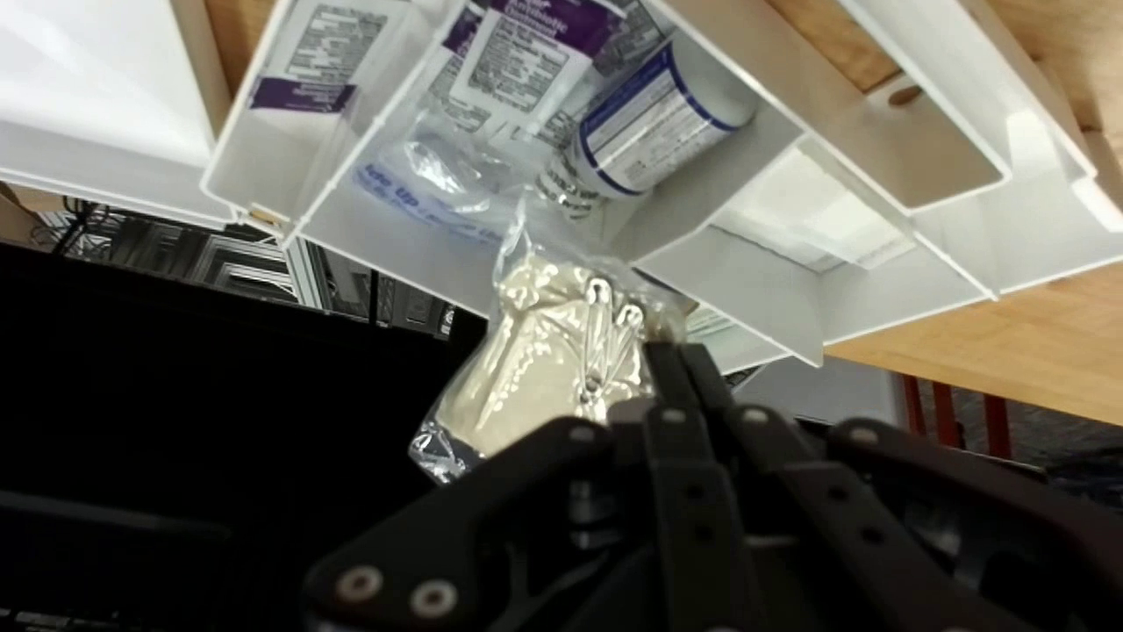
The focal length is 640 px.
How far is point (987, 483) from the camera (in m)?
0.106
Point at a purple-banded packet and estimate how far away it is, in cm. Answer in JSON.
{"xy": [333, 38], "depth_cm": 19.4}
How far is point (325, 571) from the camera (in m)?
0.085
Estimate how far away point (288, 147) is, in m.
0.235
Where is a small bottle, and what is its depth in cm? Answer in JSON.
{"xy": [684, 102], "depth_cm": 16.8}
